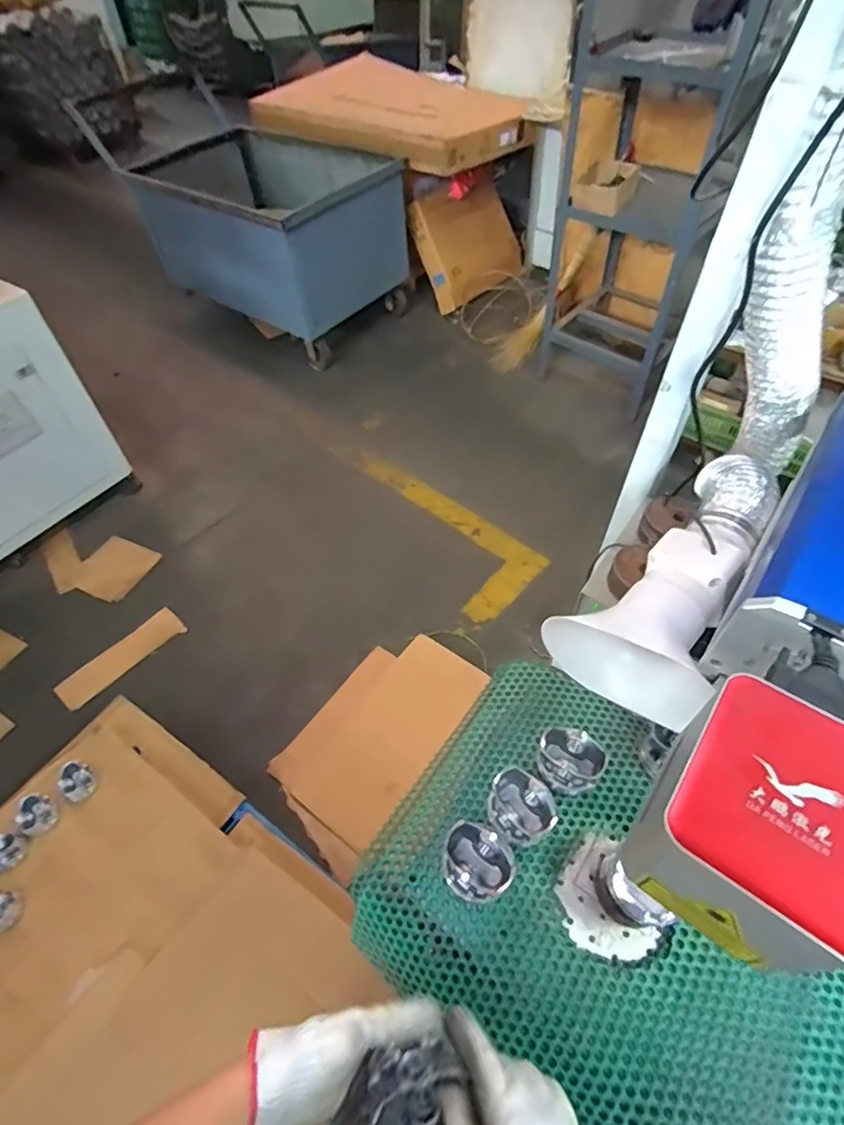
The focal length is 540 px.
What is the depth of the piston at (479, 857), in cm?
56.3
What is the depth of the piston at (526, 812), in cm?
59.9
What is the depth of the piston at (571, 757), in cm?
62.8
